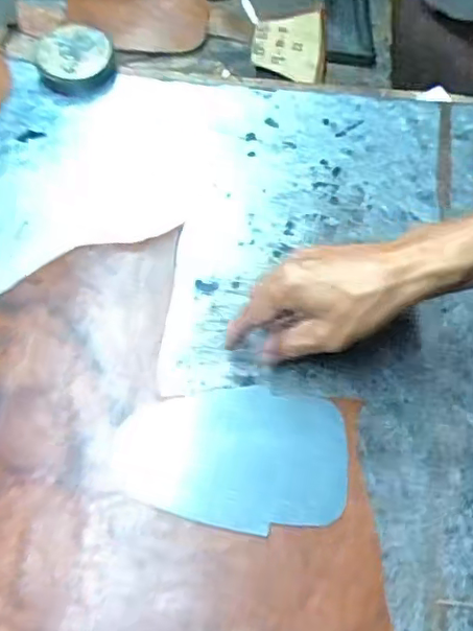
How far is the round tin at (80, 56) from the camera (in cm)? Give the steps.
Opposite edges: (34, 61), (115, 62)
True size ~ 8.2 cm
Size in the image = sqrt((115 - 34)**2 + (62 - 61)**2) = 81 px
Focal length ~ 600 px
Depth = focal length * true size / size in the image = 600 * 8.2 / 81 = 60.7 cm
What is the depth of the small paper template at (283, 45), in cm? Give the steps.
Opposite edges: (316, 8), (316, 84)
True size ~ 8.4 cm
Size in the image = 84 - 8 = 76 px
Depth = focal length * true size / size in the image = 600 * 8.4 / 76 = 66.3 cm
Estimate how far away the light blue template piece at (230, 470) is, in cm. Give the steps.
Opposite edges: (113, 460), (347, 460)
True size ~ 17.0 cm
Size in the image = 347 - 113 = 234 px
Depth = focal length * true size / size in the image = 600 * 17.0 / 234 = 43.6 cm
